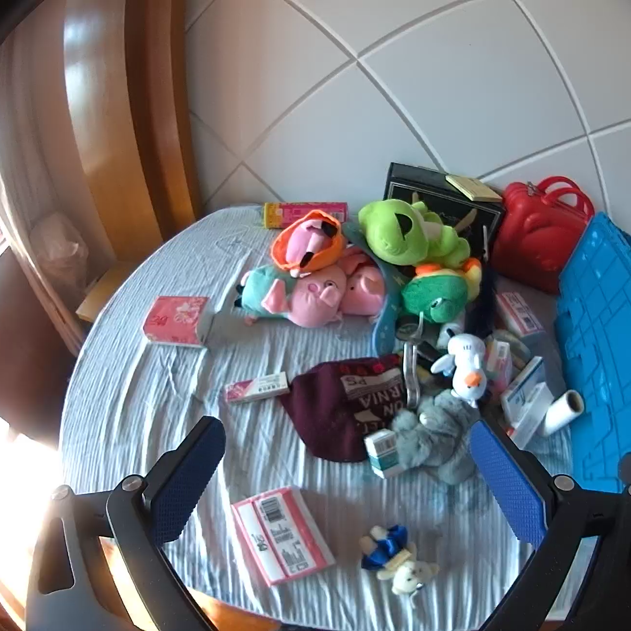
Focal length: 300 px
If the photo were rotated 90 degrees clockwise, which would be further right: the pink tissue pack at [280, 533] or the maroon knit hat? -> the maroon knit hat
With y measured upward from the image's bottom edge, which of the maroon knit hat or the pink tissue pack comes first when sorting by y ascending? -> the pink tissue pack
